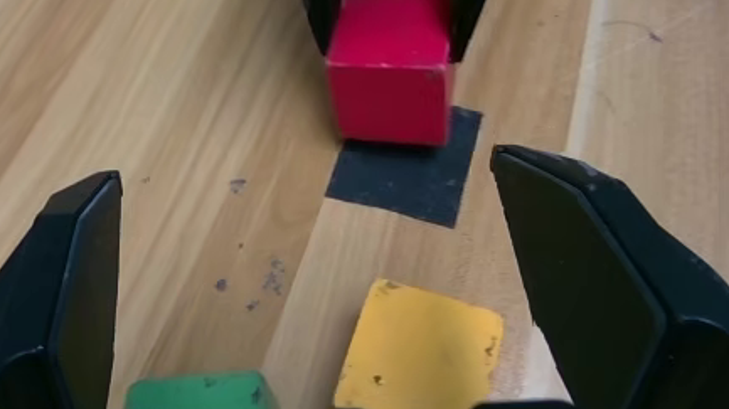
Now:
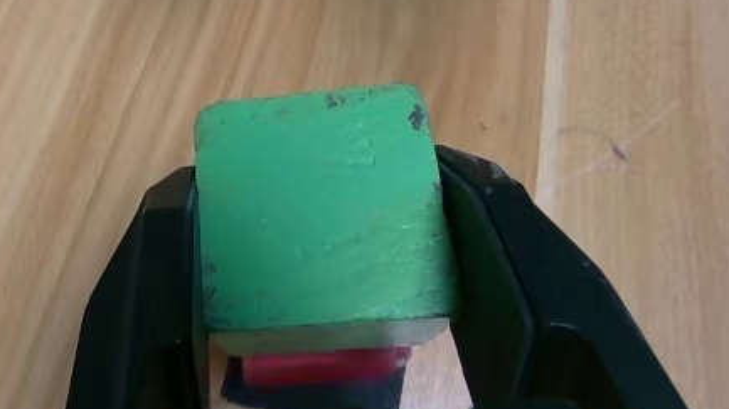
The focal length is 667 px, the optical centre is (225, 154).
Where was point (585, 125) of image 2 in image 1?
[626, 19]
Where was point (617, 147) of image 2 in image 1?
[653, 33]
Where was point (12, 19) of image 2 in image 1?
out of view
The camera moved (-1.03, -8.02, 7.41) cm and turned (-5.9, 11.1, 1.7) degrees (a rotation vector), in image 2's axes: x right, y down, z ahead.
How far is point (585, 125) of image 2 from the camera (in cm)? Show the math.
Same point in image 1: (626, 19)
Lens distortion: small
With the camera's turn undone = (626, 19) rotated by (5.9, -11.1, -1.7) degrees = (470, -48)
Shift in y = -48 − 125 = -173 px
Pixels from centre = -48 − 154 = -202 px
Depth = (focal length × move down − pixels from centre × move ahead) / shift = (667 × (-8.02) − (-202) × 7.41) / (-173) = (-5349.34 − (-1496.82)) / (-173) = -3852.52 / (-173) = 22.3 cm
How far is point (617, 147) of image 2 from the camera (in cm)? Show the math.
Same point in image 1: (653, 33)
Lens distortion: small
With the camera's turn undone = (653, 33) rotated by (5.9, -11.1, -1.7) degrees = (492, -34)
Shift in y = -34 − 147 = -181 px
Pixels from centre = -34 − 154 = -188 px
Depth = (focal length × move down − pixels from centre × move ahead) / shift = (667 × (-8.02) − (-188) × 7.41) / (-181) = (-5349.34 − (-1393.08)) / (-181) = -3956.26 / (-181) = 21.9 cm
